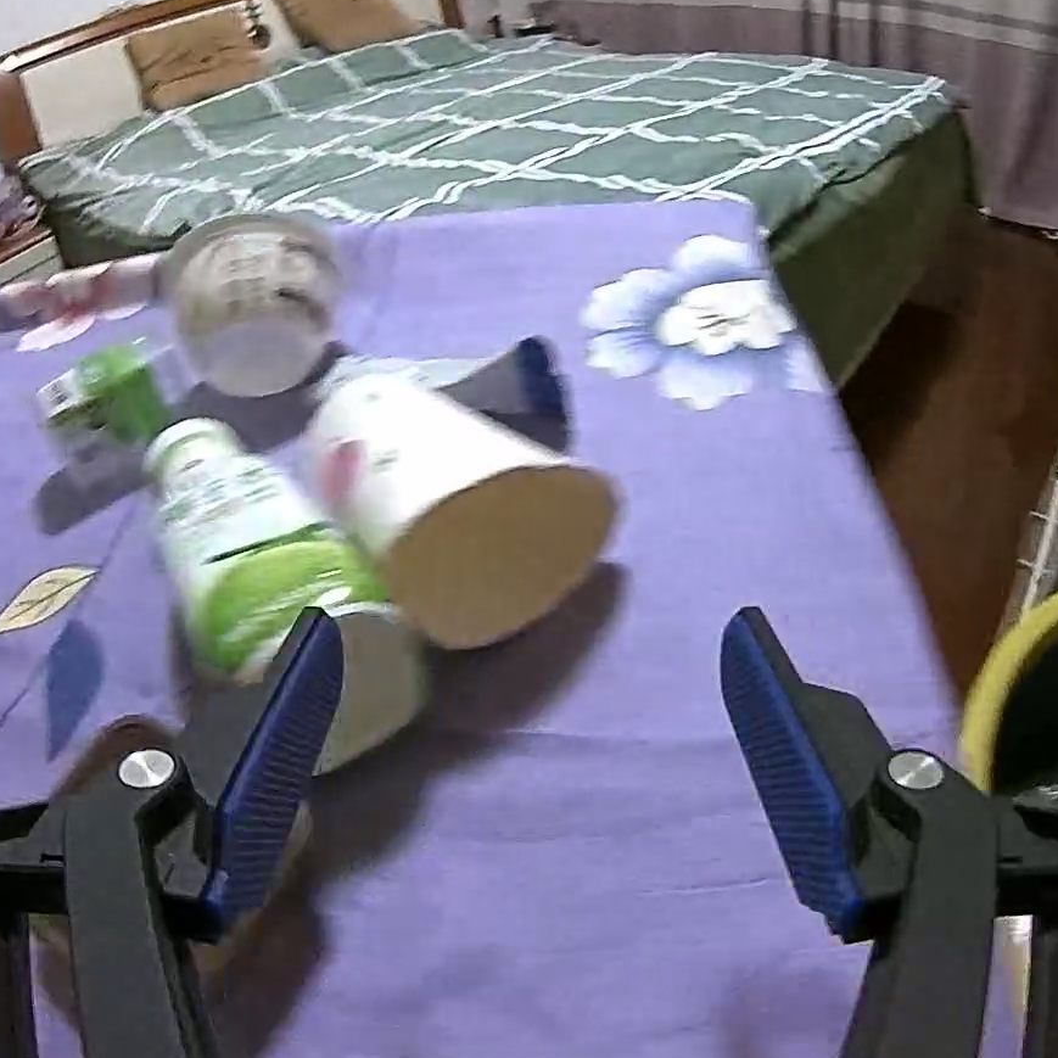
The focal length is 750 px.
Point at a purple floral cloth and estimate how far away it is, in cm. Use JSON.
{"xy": [546, 984], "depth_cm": 13.5}
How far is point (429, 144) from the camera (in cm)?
142.4
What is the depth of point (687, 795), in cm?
17.0
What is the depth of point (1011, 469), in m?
1.35
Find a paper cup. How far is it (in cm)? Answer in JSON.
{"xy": [477, 527], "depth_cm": 19.7}
